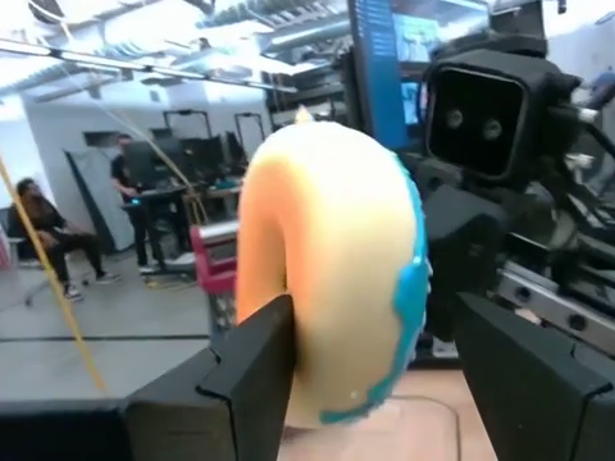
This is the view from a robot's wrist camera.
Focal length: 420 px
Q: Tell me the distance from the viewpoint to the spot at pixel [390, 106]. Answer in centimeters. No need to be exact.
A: 95
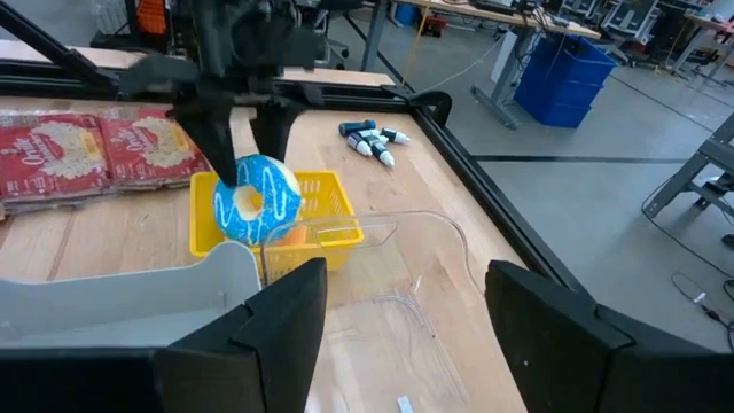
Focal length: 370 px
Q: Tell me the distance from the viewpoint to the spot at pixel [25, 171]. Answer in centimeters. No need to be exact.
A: 38
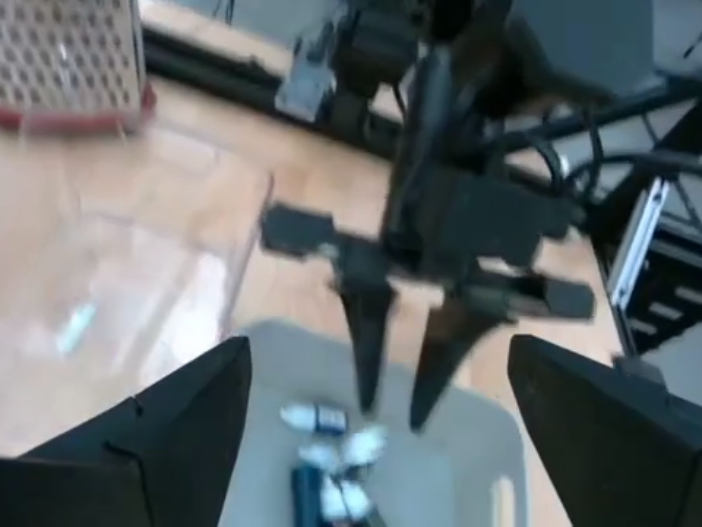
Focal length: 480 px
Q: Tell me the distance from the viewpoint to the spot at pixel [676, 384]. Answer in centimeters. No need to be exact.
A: 176
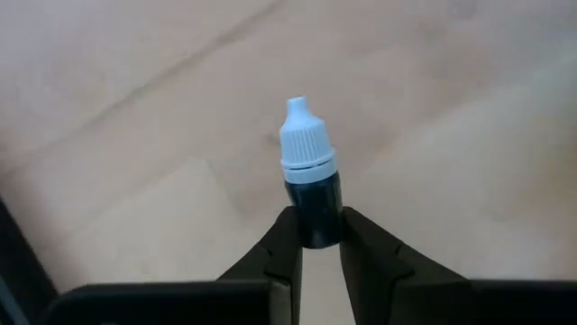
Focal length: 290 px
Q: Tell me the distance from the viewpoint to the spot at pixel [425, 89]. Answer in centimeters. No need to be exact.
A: 15
